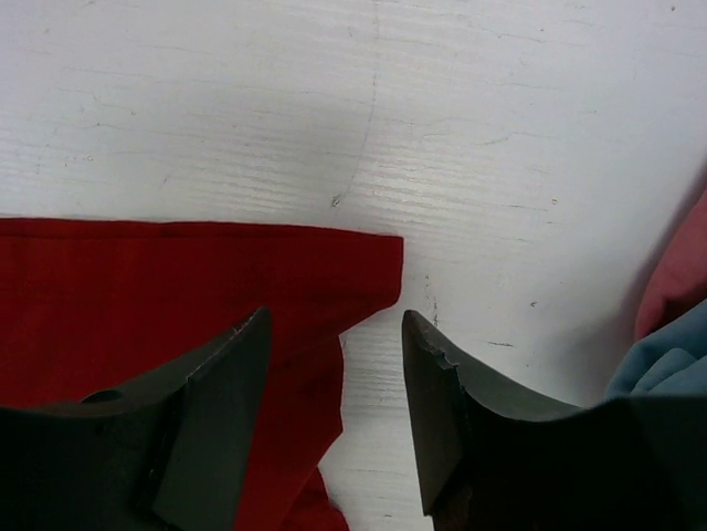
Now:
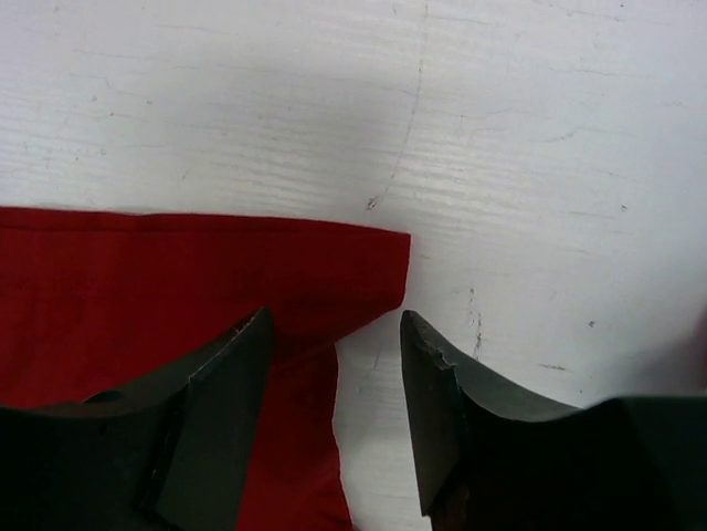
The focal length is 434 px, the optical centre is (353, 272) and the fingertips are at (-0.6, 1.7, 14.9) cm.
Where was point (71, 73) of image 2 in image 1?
[60, 87]
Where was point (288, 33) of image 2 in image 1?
[258, 52]
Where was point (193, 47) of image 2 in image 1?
[173, 64]
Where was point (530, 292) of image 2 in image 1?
[478, 277]
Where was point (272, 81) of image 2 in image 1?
[244, 94]
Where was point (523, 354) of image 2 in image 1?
[474, 333]
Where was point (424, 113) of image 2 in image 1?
[379, 121]
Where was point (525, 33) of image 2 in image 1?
[462, 52]
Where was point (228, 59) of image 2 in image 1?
[204, 74]
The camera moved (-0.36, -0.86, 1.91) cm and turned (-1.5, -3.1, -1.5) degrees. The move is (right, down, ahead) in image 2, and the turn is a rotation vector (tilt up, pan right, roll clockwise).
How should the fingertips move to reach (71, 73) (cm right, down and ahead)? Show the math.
Match in image 1: (60, 87)
Lens distortion: small
With the camera's turn undone = (60, 87) rotated by (1.5, 3.1, 1.5) degrees = (95, 73)
Disparity in x = 95 - 71 = 24 px
Pixels from centre = 95 - 353 = -258 px
Depth = (focal length · move right - pixels from centre · move ahead) / disparity = (434 · (-0.36) - (-258) · 1.91) / 24 = (-156.24 - (-492.78)) / 24 = 336.54 / 24 = 14.0 cm
Right of the camera ≈ -9.3 cm
Down from the camera ≈ -6.5 cm
From the fingertips = (right, down, depth) - fingertips = (-9.3, -6.5, 14.0) - (-0.6, 1.7, 14.9) = (-8.7, -8.2, -0.9) cm
Between the fingers? no
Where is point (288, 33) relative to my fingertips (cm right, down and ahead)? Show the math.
Match in image 1: (258, 52)
Lens distortion: small
With the camera's turn undone = (258, 52) rotated by (1.5, 3.1, 1.5) degrees = (287, 38)
Disparity in y = 38 - 33 = 5 px, too small to triangulate
Depth by eye ≈ 14.2 cm
Right of the camera = (x - centre x) · depth / focal length = (288 - 353) · 14.2 / 434 = -2.1 cm
Down from the camera = (y - centre y) · depth / focal length = (33 - 272) · 14.2 / 434 = -7.8 cm
From the fingertips = (right, down, depth) - fingertips = (-2.1, -7.8, 14.2) - (-0.6, 1.7, 14.9) = (-1.5, -9.5, -0.7) cm
Between the fingers? no
